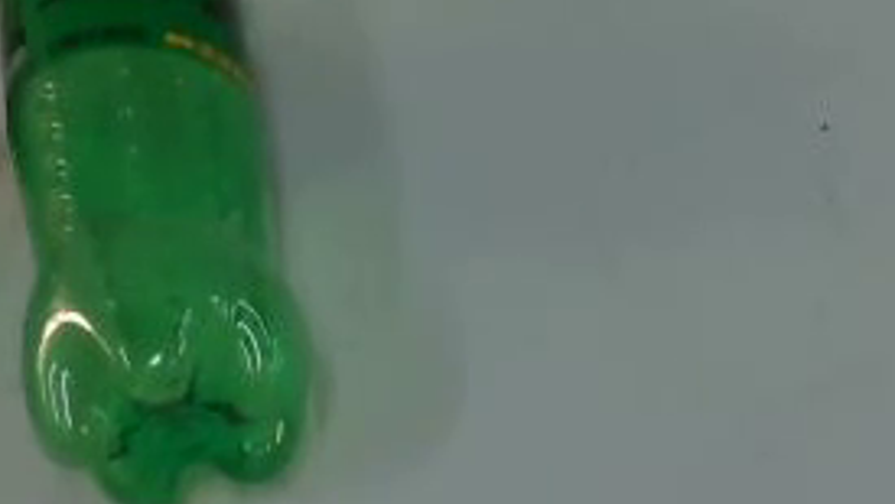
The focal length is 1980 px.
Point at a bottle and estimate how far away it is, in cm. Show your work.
Location: (164, 336)
Edge pixels: (13, 154), (259, 107)
Apparent size = √((259 - 13)² + (154 - 107)²) = 250 px
Actual size ≈ 5.7 cm
Distance from the camera = focal length × actual size / apparent size = 1980 × 5.7 / 250 = 45.1 cm
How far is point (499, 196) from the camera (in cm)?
51.6
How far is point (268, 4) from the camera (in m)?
0.565
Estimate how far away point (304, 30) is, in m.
0.558
